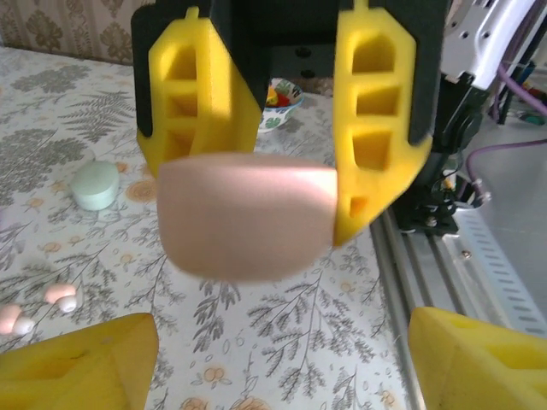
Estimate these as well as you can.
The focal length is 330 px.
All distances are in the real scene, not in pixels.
Distance, the point at x=52, y=328 to the point at x=367, y=88?
Just about 10.9in.
What's the depth of the point at x=367, y=88 in this frame?
Approximately 3.3in.
Give me the difference in range between the point at x=52, y=328 and the point at x=249, y=105, the first being farther.
Around 4.9in deeper.
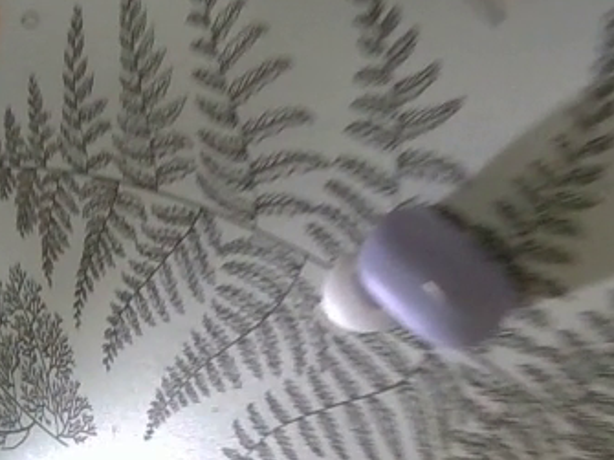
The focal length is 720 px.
Distance, the point at x=404, y=316 to the point at x=415, y=411?
Just about 0.9in.
What's the depth of the point at x=277, y=248 in this frame?
Approximately 4.9in.
Give me the difference in range between the point at x=24, y=127 and the point at x=404, y=316, the first being farther.
Around 2.5in deeper.
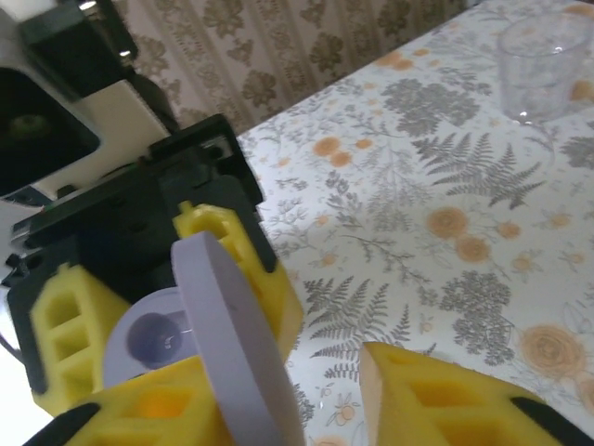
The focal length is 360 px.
Distance, the point at x=424, y=285 to the point at x=290, y=175?
Just about 9.8in.
What's the depth of the point at x=424, y=285 in this frame?
Approximately 13.6in.
Give me the difference in range between the point at x=290, y=175 and the point at x=391, y=322, the first being farther.
Around 7.1in deeper.
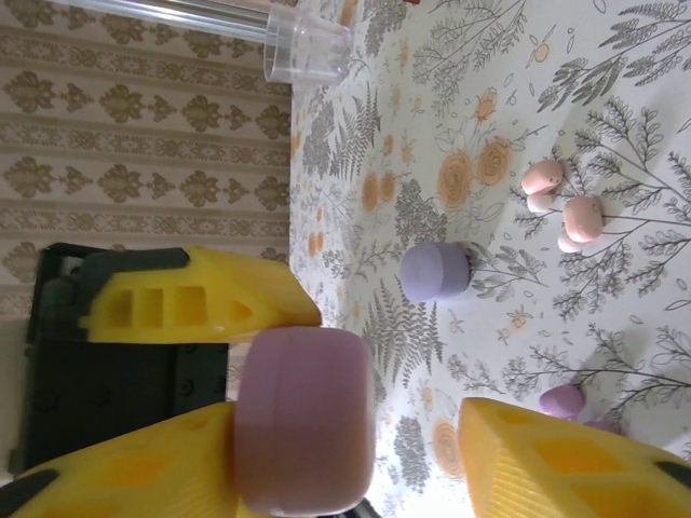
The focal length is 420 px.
Distance, the point at x=61, y=59 to the point at x=193, y=322?
Just about 32.7in.
What's the depth of the point at x=61, y=59 in this frame?
Approximately 28.0in.
Give me the difference in range between the point at x=553, y=67 and the point at x=161, y=437, the first being farther.
Around 5.8in deeper.
